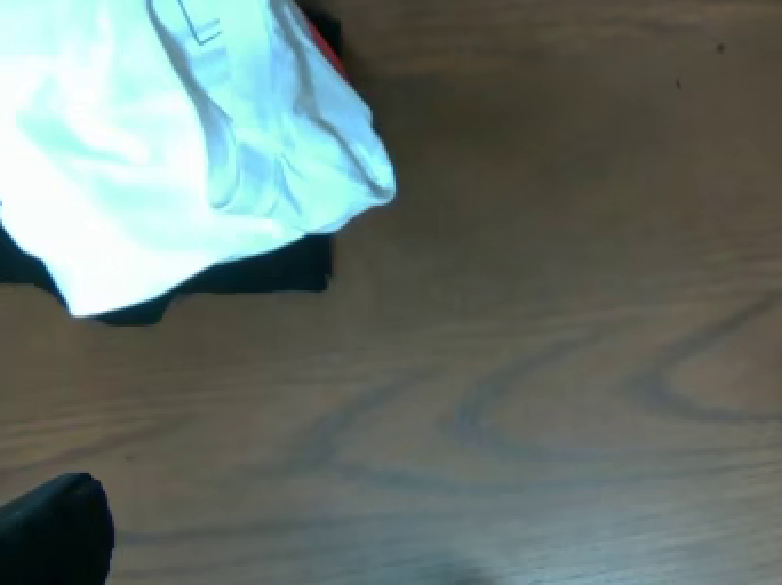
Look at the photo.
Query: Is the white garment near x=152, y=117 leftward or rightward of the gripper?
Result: Left
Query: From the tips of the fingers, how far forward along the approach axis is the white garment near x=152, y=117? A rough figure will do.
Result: 26 cm
